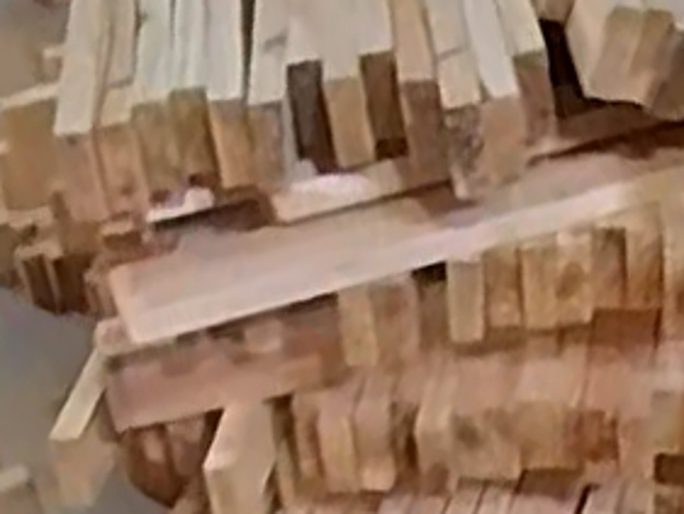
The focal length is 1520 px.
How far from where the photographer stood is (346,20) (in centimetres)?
81.8

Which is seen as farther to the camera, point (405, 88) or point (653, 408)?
point (653, 408)

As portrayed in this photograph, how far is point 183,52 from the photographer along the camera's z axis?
31.55 inches

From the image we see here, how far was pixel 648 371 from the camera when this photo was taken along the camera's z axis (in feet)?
2.78

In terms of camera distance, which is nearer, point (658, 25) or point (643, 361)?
point (658, 25)

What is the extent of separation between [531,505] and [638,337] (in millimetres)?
130

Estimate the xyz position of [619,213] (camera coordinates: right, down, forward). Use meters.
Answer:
(0.145, -0.023, 0.791)

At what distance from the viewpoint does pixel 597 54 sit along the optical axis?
0.73 meters

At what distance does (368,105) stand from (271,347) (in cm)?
15.4

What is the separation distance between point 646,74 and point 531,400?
0.656ft

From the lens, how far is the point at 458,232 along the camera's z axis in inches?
30.84

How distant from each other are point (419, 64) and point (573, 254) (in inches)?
5.10

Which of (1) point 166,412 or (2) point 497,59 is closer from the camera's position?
(2) point 497,59

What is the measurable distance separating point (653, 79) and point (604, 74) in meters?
0.03

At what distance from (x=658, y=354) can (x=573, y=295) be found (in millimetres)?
84

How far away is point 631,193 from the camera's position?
791 mm

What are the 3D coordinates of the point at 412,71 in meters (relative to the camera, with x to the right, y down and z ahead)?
(0.035, -0.092, 0.754)

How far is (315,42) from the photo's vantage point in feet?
2.60

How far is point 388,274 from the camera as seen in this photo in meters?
0.78

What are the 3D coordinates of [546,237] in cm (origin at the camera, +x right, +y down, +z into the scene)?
(10.6, -1.0, 78.4)

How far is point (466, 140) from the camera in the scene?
2.348 feet
